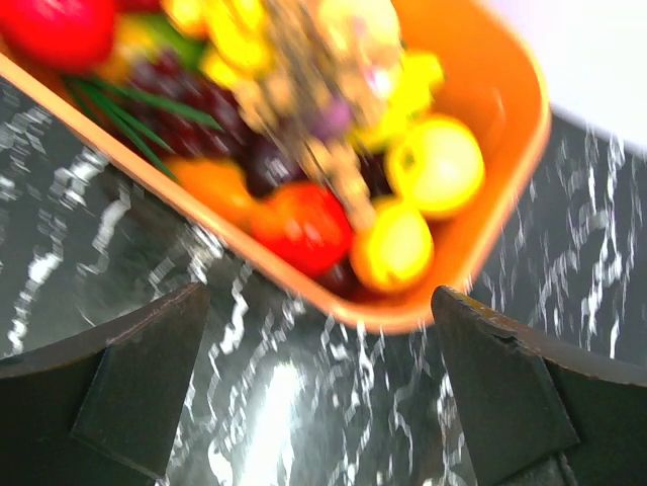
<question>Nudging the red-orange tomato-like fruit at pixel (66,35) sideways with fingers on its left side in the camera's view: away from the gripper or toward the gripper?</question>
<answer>Toward the gripper.</answer>
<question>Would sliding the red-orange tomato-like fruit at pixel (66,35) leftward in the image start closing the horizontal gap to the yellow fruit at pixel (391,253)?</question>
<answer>No.</answer>
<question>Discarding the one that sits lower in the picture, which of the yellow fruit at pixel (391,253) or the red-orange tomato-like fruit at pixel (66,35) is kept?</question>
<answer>The red-orange tomato-like fruit.</answer>
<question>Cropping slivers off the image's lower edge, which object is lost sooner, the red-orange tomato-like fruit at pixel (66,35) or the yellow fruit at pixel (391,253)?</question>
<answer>The yellow fruit.</answer>
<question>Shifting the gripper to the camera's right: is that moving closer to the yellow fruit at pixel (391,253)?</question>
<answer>Yes.</answer>
